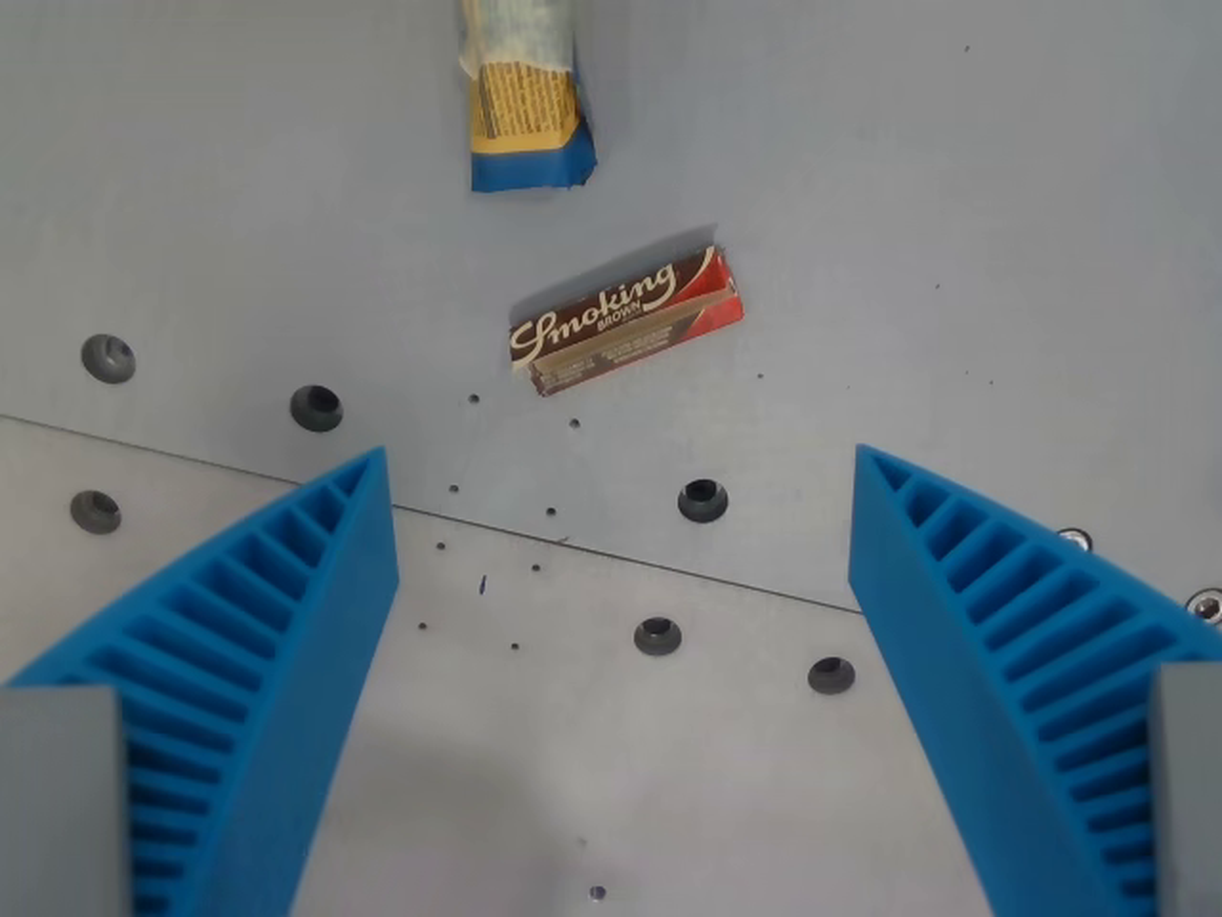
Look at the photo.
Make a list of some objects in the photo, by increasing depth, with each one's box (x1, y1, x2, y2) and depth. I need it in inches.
- yellow and blue pouch: [462, 0, 596, 193], 13.2 in
- brown rolling paper pack: [510, 246, 745, 395], 14.3 in

